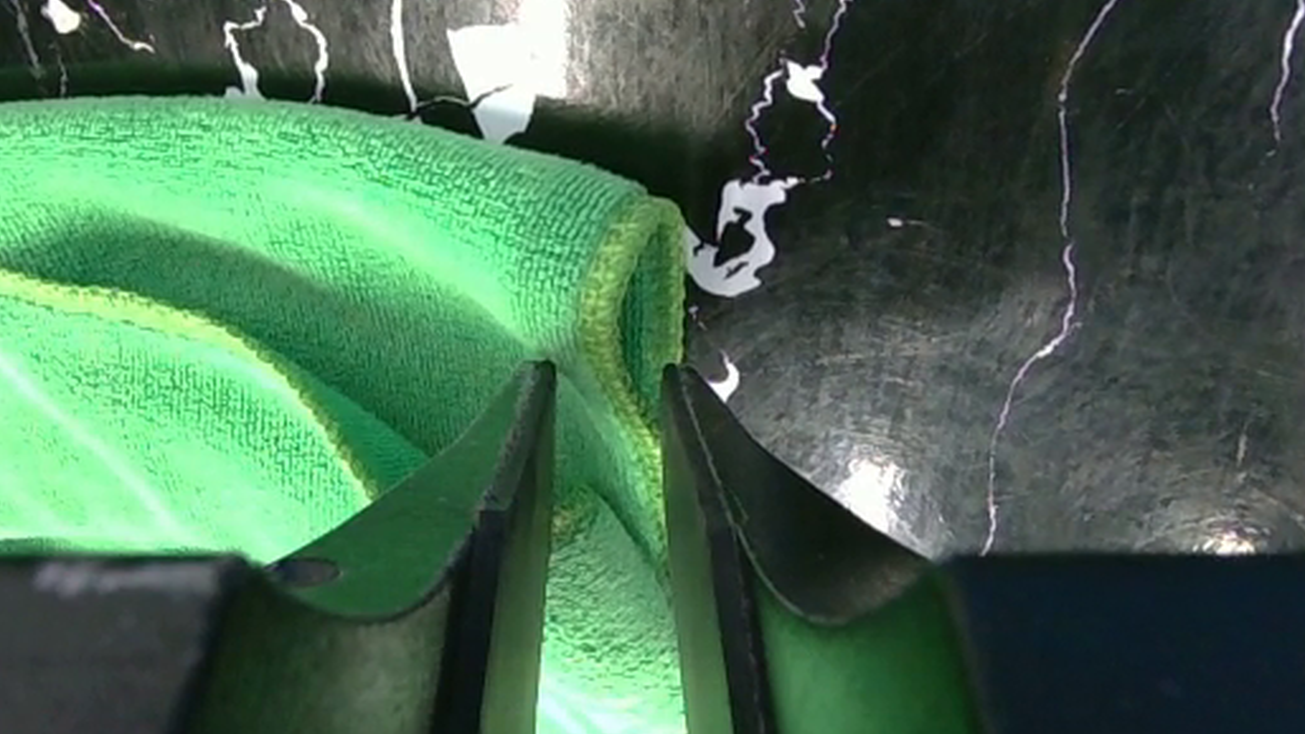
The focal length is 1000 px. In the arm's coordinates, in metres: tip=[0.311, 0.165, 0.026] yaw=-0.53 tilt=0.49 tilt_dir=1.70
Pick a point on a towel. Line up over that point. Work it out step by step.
Towel: at (102, 323)
Where the gripper would land: (605, 386)
Gap right in the picture ≈ -0.086 m
Gap up in the picture ≈ 0.001 m
Picture right, in the arm's axes = (cos(yaw), sin(yaw)) = (cos(-0.53), sin(-0.53)) = (0.863, -0.506)
Picture up, in the arm's axes = (-sin(yaw), cos(yaw)) = (0.506, 0.863)
Move = gap right * picture right + gap up * picture up = -0.086 * (0.863, -0.506) + 0.001 * (0.506, 0.863) = (-0.074, 0.044) m
New position = tip + move = (0.311, 0.165) + (-0.074, 0.044) = (0.237, 0.209) m
Distance to move = sqrt((-0.074)^2 + 0.044^2) = 0.086 m
Lined up before moving (within 0.02 m)? 0.086 >= 0.02, so no
